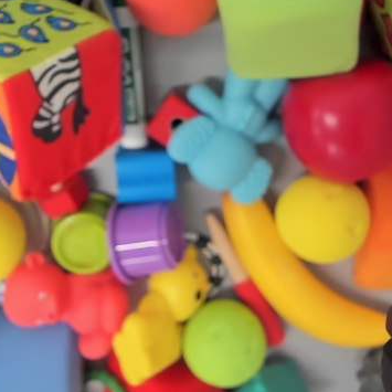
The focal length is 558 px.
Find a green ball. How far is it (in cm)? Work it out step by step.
Pixel: (224, 342)
Opposite edges: (194, 374), (254, 314)
Apparent size = √((254 − 194)² + (374 − 314)²) = 85 px
Real size ≈ 6.0 cm
Distance = focal length × real size / apparent size = 558 × 6.0 / 85 = 39.4 cm
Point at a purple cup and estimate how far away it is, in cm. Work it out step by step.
Pixel: (144, 240)
Opposite edges: (145, 203), (148, 275)
Apparent size = √((148 − 145)² + (275 − 203)²) = 72 px
Real size ≈ 4.9 cm
Distance = focal length × real size / apparent size = 558 × 4.9 / 72 = 38.0 cm
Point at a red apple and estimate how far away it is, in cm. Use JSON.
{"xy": [348, 121], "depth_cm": 32.9}
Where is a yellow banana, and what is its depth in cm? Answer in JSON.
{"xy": [293, 283], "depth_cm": 39.0}
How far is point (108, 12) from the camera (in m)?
0.323
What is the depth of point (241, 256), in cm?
39.7
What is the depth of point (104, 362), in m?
0.442
